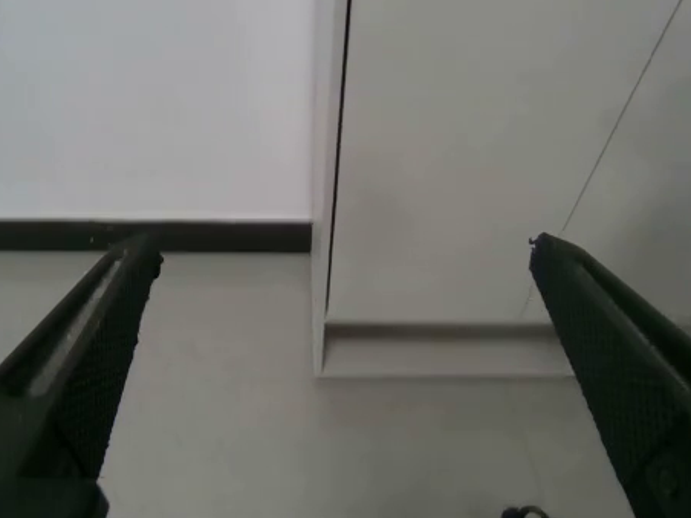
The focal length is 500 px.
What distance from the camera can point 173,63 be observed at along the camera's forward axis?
0.64 m

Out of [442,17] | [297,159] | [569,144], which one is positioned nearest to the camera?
[442,17]

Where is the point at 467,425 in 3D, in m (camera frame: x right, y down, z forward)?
(0.162, 0.225, 0.683)

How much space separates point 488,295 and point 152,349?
475 mm

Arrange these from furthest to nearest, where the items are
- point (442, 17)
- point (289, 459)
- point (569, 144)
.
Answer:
point (289, 459) > point (569, 144) > point (442, 17)

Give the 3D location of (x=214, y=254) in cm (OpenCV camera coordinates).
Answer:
(-22.8, -0.8, 85.6)

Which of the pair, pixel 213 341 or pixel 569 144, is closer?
pixel 569 144

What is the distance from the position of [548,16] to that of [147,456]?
626 mm

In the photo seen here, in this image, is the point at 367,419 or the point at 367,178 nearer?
the point at 367,178

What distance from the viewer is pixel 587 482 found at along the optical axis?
2.111 feet

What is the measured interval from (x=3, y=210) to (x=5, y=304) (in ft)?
0.50

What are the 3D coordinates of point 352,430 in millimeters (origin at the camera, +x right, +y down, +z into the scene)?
(8, 227, 661)

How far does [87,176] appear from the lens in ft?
2.43

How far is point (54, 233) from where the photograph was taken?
79.3 centimetres

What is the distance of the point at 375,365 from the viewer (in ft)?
2.33

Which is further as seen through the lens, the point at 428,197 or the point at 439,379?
the point at 439,379

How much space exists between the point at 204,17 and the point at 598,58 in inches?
17.63

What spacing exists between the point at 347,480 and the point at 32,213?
63.8cm

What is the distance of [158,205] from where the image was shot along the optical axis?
788 mm

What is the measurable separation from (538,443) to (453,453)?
0.12 meters

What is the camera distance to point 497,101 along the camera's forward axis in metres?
0.43

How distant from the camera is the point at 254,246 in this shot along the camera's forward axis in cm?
84.9

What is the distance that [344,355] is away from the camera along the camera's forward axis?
2.344 ft
